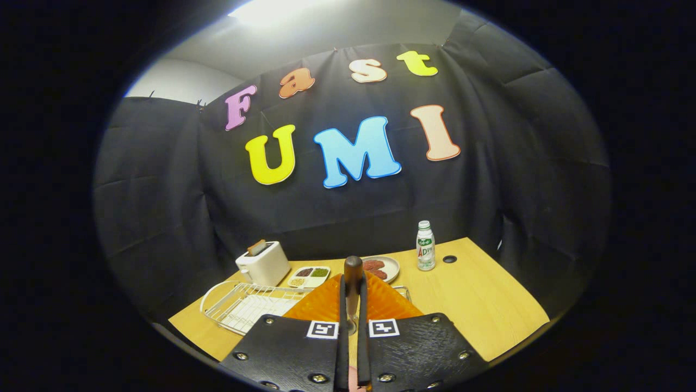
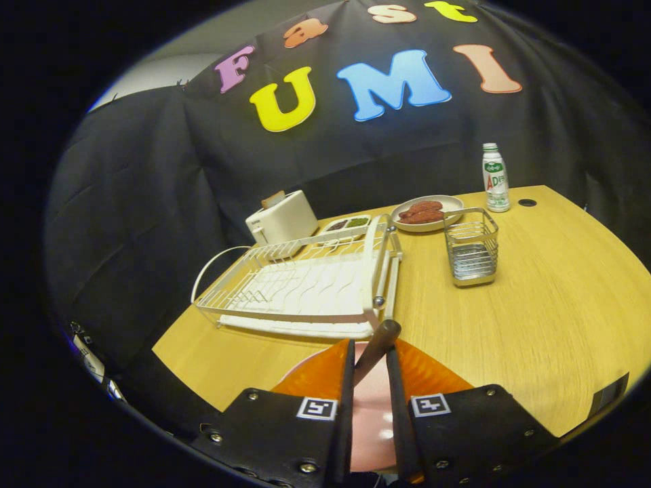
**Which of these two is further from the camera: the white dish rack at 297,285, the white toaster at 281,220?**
white toaster

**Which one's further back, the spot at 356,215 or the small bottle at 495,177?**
spot at 356,215

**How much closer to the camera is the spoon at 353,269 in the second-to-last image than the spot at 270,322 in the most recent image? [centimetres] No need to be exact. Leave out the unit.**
25

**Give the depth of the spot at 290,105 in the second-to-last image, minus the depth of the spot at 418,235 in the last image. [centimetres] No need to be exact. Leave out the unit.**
26

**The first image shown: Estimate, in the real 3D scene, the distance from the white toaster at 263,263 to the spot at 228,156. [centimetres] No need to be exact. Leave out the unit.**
74

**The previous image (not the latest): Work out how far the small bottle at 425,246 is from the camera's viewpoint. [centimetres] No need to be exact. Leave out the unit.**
50

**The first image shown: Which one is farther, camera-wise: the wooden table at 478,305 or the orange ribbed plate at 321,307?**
wooden table

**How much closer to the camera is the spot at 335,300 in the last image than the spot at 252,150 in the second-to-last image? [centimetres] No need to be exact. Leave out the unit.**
43

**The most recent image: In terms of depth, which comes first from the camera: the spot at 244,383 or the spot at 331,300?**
spot at 244,383

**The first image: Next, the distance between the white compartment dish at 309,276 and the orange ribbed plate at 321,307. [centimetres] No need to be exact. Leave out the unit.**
60

